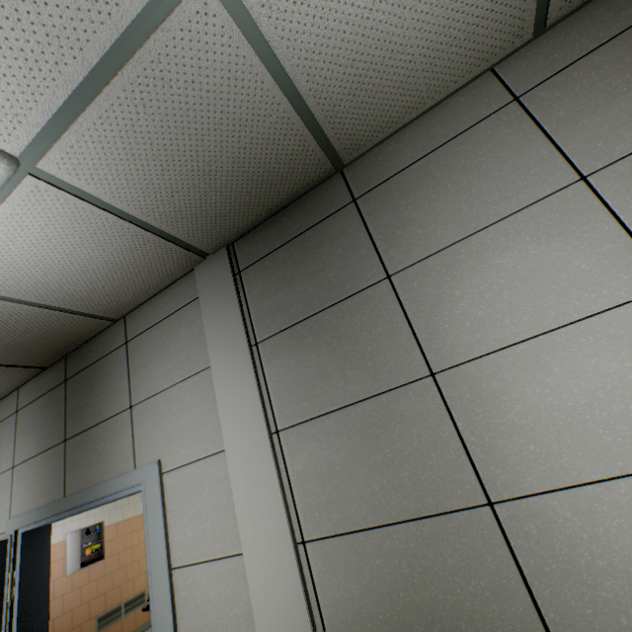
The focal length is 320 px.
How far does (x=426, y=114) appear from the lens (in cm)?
159

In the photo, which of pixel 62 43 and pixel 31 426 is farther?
pixel 31 426

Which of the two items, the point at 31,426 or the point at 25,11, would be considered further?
the point at 31,426

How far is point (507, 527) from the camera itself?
1097mm

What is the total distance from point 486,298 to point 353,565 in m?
1.22

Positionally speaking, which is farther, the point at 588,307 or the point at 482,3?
the point at 482,3

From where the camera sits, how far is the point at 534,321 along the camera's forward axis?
3.90 feet

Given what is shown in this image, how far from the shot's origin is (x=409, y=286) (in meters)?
1.44

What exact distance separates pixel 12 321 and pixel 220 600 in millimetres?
2119

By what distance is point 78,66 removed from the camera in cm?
103

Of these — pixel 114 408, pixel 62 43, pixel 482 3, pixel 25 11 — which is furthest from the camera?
pixel 114 408

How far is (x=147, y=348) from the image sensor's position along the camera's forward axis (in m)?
2.23

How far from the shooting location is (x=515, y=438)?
114 centimetres

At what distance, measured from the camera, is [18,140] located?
117 centimetres

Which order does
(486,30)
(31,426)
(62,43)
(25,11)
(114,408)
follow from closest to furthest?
(25,11), (62,43), (486,30), (114,408), (31,426)

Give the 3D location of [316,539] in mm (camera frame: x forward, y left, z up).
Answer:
(1396, -2, -988)

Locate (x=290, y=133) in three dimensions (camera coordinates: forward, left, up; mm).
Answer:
(1460, 116, 842)

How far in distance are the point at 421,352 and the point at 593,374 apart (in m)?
0.57

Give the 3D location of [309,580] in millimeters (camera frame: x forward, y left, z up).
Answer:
(1372, 28, -1147)

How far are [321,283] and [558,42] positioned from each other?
1463mm

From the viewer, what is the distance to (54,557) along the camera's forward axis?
16.7 feet

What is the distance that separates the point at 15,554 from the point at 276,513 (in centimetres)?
251

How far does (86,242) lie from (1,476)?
267 cm
